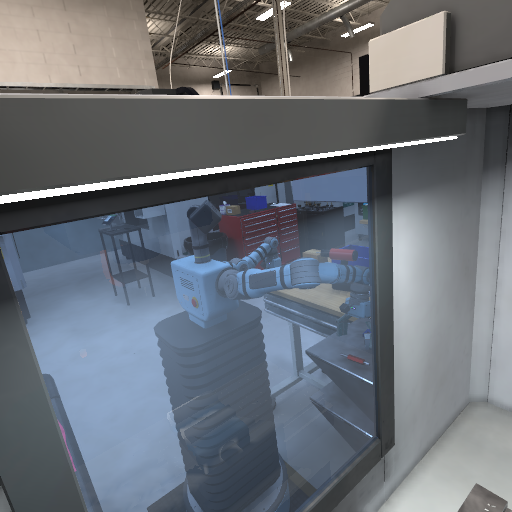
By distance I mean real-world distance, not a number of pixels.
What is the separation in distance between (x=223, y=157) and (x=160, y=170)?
77 mm

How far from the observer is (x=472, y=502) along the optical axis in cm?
75.6

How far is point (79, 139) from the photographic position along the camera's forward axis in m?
0.296

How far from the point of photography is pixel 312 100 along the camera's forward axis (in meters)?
0.456

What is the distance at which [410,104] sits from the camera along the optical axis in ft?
1.970

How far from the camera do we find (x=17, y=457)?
40.0 centimetres

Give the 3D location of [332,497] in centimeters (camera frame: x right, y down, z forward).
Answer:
(18.6, 58.7, 83.4)

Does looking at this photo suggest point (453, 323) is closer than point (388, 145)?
No

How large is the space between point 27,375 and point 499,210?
55.90 inches

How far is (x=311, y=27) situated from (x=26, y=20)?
7987 millimetres

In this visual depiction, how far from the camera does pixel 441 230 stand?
3.457 feet

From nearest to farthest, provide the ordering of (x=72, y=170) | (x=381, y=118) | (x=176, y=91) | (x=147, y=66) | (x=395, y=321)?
1. (x=72, y=170)
2. (x=381, y=118)
3. (x=395, y=321)
4. (x=176, y=91)
5. (x=147, y=66)

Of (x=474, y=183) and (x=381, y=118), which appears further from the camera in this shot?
(x=474, y=183)

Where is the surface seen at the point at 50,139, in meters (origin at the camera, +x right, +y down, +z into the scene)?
(-0.169, -0.096, 0.283)

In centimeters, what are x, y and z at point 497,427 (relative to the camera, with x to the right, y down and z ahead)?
(91.4, 64.9, 129.8)

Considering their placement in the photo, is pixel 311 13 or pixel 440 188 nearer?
pixel 440 188

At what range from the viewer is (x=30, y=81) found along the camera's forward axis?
265.12 inches

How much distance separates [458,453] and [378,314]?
2.569 feet

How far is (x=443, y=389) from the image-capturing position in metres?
1.248

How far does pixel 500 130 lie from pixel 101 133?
130.2 cm

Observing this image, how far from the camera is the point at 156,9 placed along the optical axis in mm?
10005

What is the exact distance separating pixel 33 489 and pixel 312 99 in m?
0.601

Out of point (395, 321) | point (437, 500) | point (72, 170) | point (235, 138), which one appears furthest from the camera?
point (437, 500)
